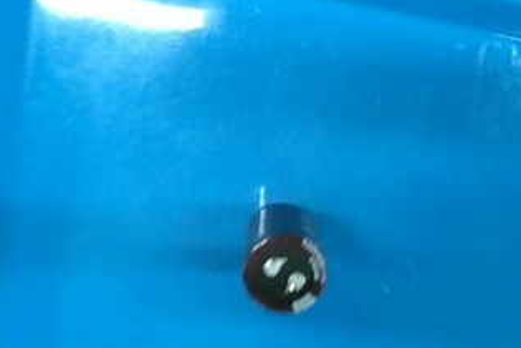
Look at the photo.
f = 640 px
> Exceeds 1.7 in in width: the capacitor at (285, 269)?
Nope
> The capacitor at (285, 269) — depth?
Around 228 mm
